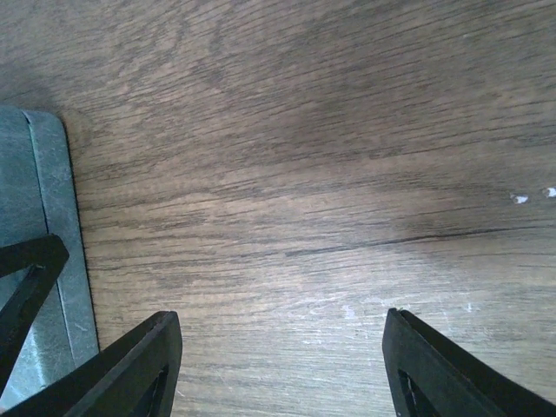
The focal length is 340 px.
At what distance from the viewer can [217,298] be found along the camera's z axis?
0.516 feet

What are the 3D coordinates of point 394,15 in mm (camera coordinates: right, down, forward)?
(37, -60, 105)

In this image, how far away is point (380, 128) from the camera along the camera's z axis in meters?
0.11

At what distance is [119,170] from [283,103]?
8.8cm

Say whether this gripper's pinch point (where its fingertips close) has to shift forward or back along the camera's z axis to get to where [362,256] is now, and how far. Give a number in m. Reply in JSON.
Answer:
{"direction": "forward", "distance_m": 0.032}

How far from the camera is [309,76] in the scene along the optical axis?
0.12 metres

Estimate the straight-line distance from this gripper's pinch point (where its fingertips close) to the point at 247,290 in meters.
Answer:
0.06

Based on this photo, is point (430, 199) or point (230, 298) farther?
point (230, 298)

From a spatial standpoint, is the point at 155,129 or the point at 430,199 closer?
the point at 430,199

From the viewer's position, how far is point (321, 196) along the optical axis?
12.8 cm

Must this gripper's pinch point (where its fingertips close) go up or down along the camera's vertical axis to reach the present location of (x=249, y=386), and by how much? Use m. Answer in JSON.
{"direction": "down", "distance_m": 0.052}

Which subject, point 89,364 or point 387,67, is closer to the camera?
point 89,364

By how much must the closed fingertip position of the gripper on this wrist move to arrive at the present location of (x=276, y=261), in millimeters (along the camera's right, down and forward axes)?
(-1, -12, 46)

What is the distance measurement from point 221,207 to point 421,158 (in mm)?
80

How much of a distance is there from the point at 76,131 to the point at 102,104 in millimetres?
23

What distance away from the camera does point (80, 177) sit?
171 millimetres

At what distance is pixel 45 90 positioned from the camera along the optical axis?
6.52 inches

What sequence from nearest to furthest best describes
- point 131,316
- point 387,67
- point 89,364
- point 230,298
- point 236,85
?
point 89,364 → point 387,67 → point 236,85 → point 230,298 → point 131,316

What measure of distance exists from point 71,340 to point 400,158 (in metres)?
0.18

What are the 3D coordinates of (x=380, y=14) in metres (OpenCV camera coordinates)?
(0.033, -0.062, 0.106)

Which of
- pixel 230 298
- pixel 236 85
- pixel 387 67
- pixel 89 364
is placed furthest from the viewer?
pixel 230 298

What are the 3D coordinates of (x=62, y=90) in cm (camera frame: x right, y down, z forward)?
(-10.3, -5.7, 16.2)

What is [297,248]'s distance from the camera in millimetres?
136

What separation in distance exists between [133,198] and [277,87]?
0.288 ft

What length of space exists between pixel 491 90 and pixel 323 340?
109mm

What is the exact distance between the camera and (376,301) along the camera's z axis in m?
0.13

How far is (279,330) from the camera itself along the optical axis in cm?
14.9
